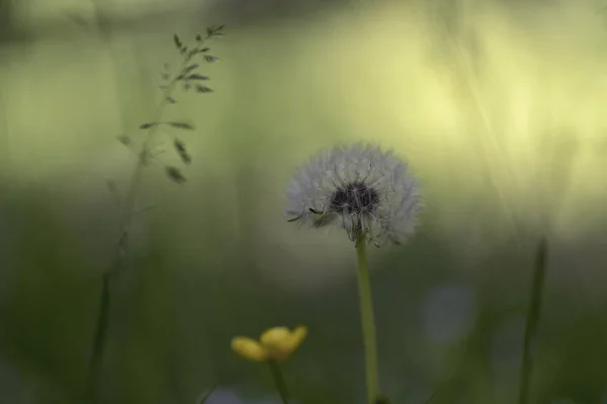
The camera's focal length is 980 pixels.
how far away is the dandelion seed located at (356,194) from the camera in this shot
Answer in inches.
12.0 in
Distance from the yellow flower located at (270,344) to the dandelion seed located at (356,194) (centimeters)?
5.4 cm
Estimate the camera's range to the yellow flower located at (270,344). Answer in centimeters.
29.6 cm
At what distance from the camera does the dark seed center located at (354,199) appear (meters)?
0.303 m
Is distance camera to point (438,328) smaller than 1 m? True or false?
true
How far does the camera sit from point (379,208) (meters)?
0.305 m
